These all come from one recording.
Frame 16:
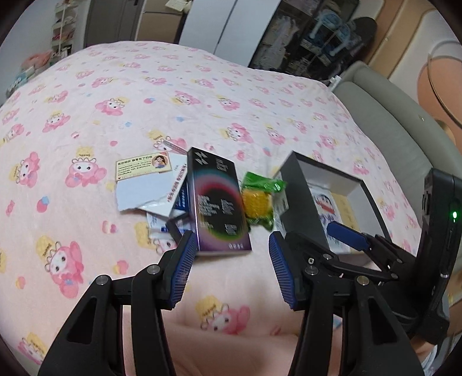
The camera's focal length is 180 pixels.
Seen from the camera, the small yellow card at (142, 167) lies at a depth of 30 centimeters.
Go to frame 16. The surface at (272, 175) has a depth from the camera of 45 centimeters.
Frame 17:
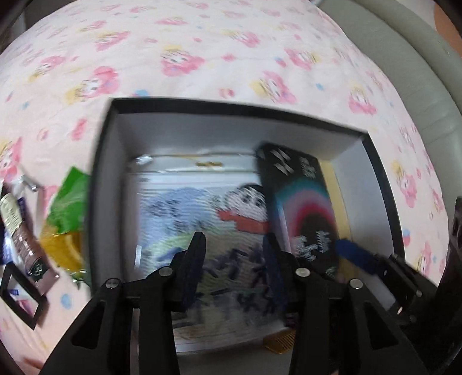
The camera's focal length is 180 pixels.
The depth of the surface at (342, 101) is 32 centimeters.
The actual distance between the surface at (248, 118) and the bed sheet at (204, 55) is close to 24 centimeters.
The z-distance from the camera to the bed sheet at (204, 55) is 28 centimeters.
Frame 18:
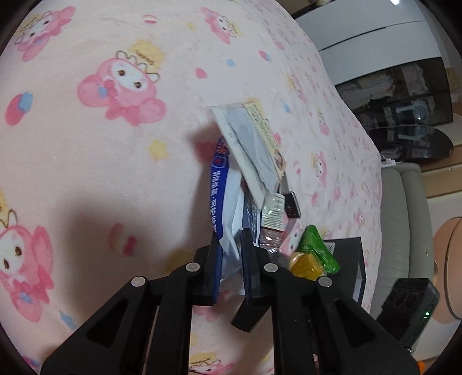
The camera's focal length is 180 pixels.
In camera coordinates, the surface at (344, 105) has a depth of 85 centimeters.
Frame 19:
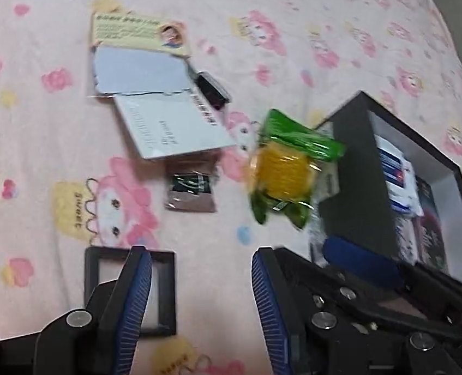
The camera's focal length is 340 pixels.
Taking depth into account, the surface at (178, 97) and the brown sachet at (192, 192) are 9 centimeters apart.
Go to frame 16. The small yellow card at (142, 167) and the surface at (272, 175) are 30 centimeters apart.
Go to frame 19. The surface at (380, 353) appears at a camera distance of 7 centimeters.
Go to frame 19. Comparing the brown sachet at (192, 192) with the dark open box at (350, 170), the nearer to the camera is the brown sachet.
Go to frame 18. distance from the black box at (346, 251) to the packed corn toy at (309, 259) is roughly 11 centimeters
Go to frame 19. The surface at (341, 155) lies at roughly 36 centimeters from the camera.
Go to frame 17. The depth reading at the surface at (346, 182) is 24 centimeters.
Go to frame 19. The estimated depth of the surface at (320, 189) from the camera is 37 centimeters.
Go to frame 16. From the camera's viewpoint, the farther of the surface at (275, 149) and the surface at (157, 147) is the surface at (275, 149).
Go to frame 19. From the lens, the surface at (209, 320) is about 27 centimeters away.
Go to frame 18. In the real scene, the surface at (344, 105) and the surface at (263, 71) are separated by 93 centimeters, point to point.
